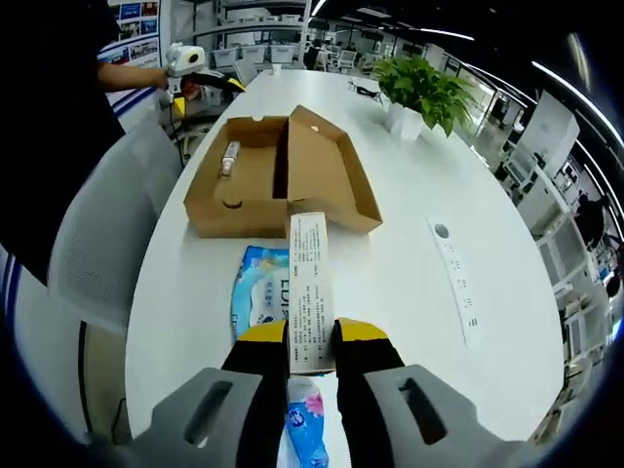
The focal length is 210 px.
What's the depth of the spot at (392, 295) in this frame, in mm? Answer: 298
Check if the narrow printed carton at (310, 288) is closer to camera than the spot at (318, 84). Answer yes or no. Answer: yes
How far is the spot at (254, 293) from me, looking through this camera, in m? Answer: 0.244
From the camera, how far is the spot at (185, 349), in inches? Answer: 8.3
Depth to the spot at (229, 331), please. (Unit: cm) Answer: 24.0
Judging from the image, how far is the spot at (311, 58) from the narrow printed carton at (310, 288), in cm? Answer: 302.8
